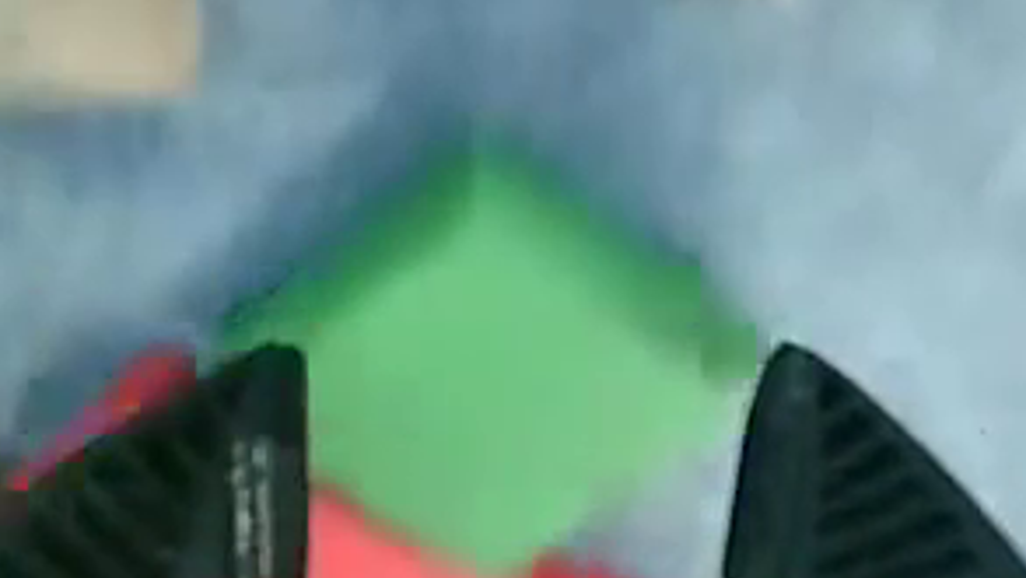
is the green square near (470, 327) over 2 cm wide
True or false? true
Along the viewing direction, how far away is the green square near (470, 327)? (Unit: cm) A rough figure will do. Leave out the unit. 13
